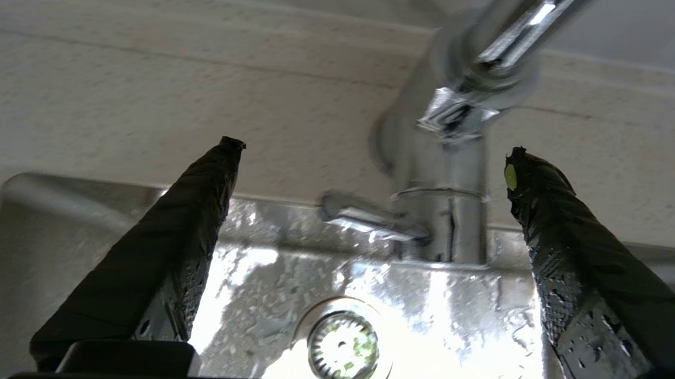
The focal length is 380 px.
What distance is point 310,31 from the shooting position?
23.3 centimetres

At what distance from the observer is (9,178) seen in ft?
0.72

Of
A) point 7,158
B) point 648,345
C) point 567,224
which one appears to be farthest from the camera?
point 7,158

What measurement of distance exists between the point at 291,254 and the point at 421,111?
0.30 m

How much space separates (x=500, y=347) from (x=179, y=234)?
43.7 centimetres

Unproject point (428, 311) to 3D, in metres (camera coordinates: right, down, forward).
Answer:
(0.101, 0.135, 0.425)

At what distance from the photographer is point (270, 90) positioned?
0.25 m

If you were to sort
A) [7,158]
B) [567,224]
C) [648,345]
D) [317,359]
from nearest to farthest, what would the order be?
[648,345], [567,224], [7,158], [317,359]

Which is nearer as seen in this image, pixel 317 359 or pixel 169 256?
pixel 169 256

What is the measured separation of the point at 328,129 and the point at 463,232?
0.387ft

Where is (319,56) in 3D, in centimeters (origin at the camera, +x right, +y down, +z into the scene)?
(-1.2, -8.5, 24.1)

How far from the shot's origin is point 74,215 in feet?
0.96

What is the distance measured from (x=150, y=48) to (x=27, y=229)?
14.6 cm

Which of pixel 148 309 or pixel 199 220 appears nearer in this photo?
pixel 148 309

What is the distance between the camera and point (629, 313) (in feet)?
0.23

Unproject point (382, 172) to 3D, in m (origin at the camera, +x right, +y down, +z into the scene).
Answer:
(0.029, -0.011, 0.247)

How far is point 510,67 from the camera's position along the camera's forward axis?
13.7cm

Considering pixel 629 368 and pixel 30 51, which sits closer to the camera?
pixel 629 368

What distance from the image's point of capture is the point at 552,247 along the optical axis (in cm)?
9.7

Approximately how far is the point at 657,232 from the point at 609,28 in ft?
0.47

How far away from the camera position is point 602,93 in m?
0.24

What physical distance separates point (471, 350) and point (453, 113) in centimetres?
35.3

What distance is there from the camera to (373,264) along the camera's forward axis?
43.4cm
